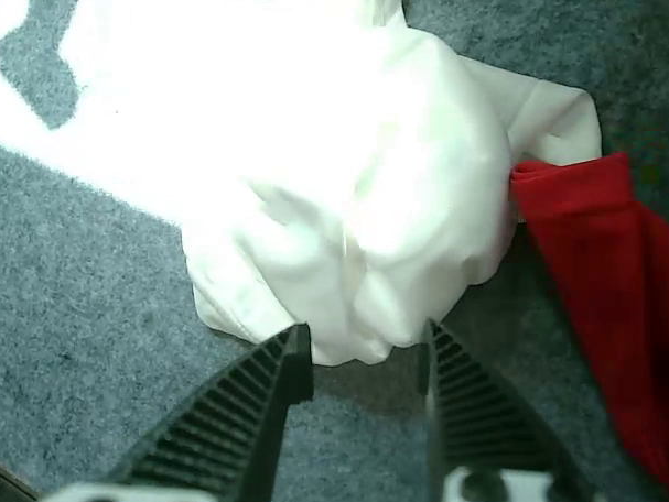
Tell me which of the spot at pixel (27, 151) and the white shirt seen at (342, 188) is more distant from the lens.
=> Of the pair the spot at pixel (27, 151) and the white shirt seen at (342, 188), the one farther out is the spot at pixel (27, 151).
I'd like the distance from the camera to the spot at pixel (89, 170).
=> The range from the camera to the spot at pixel (89, 170) is 301 millimeters.
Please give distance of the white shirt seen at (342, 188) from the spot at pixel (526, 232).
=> The estimated distance from the spot at pixel (526, 232) to the white shirt seen at (342, 188) is 92 millimeters.
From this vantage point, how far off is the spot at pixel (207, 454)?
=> The distance between the camera and the spot at pixel (207, 454) comes out to 87 millimeters.
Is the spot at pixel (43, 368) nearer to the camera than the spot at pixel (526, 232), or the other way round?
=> Of the spot at pixel (526, 232) and the spot at pixel (43, 368), nearest the camera position is the spot at pixel (526, 232).
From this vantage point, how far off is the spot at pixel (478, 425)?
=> In this image, the depth of the spot at pixel (478, 425) is roughly 91 millimeters.
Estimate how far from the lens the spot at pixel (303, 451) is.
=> By my estimate, the spot at pixel (303, 451) is 242 millimeters from the camera.
